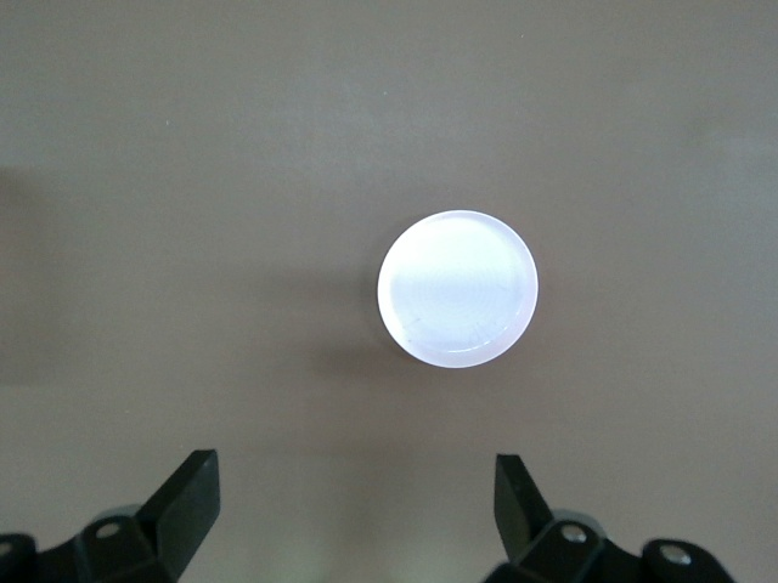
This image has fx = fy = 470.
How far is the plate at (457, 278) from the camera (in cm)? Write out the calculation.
Actual size ≈ 18.5 cm
Edges: (400, 345), (514, 232)
Size in pixels = √((514 − 400)² + (345 − 232)²) = 161 px
Distance from the camera = focal length × actual size / size in pixels = 470 × 18.5 / 161 = 54.0 cm
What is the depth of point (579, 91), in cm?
52.0
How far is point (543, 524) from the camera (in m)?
0.113
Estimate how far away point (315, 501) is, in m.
0.610
